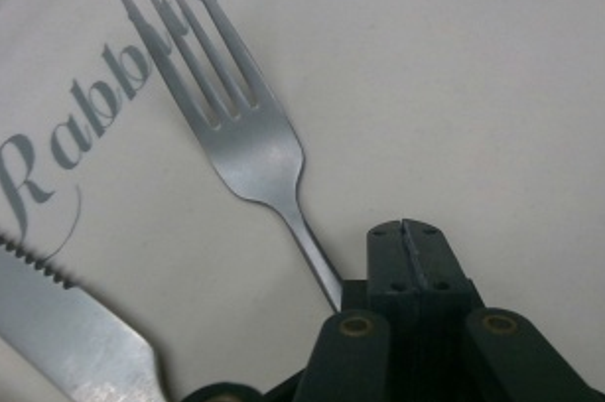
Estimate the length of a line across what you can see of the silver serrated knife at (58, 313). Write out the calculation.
Real size ≈ 2.0 cm
Endpoints: (23, 356), (79, 290)
Apparent size = √((79 - 23)² + (356 - 290)²) = 87 px
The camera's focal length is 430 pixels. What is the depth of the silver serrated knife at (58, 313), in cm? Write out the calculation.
Distance from the camera = focal length · real size / apparent size = 430 · 2.0 / 87 = 9.9 cm
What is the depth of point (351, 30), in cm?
12.7
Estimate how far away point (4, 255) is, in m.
0.11
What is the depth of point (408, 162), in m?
0.12
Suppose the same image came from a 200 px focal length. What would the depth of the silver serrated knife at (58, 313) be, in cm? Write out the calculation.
Distance from the camera = focal length · real size / apparent size = 200 · 2.0 / 87 = 4.6 cm
